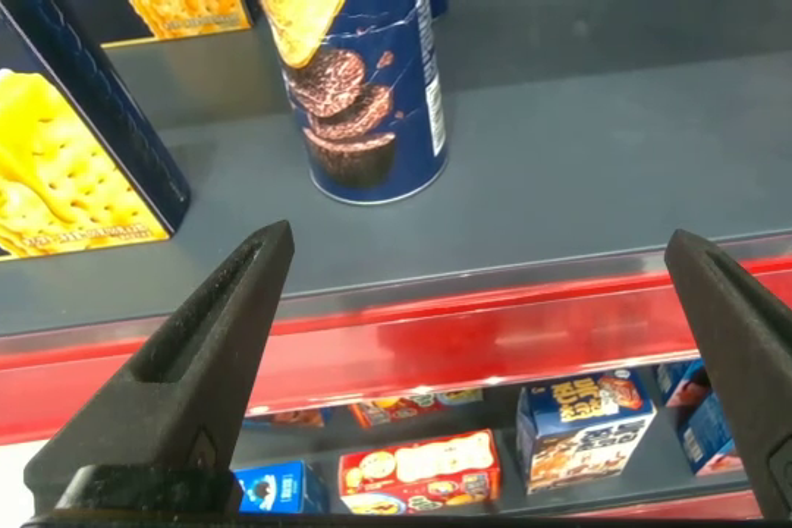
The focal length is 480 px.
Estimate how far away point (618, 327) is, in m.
0.19
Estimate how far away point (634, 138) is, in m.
0.23
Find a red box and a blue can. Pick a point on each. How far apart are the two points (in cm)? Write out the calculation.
Red box: pixel (427, 475), depth ≈ 44.8 cm
Blue can: pixel (355, 44), depth ≈ 16.3 cm
Difference in the image plane ≈ 27.0 cm
Depth difference = 44.8 − 16.3 = 28.5 cm
Straight-line distance = √(difference in the image plane² + depth difference²) = √(27.0² + 28.5²) = 39.3 cm
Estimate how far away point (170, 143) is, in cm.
26.3
